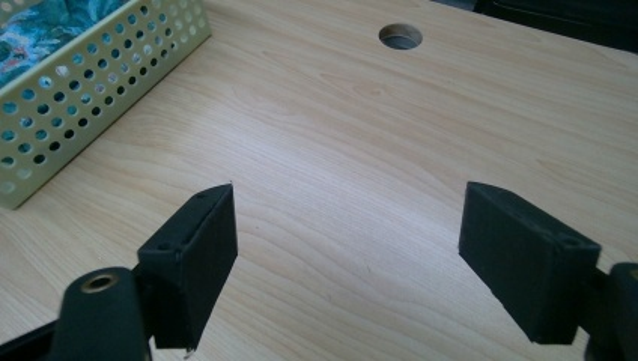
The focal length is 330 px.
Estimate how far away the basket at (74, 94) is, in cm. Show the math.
Physical size: about 7.6 cm
Edge pixels: (56, 52), (115, 119)
Size in the image = sqrt((115 - 56)^2 + (119 - 52)^2) = 89 px
Depth = focal length * physical size / size in the image = 330 * 7.6 / 89 = 28.2 cm
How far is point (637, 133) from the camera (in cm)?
29.5
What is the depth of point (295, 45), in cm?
37.1
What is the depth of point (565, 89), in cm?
32.6
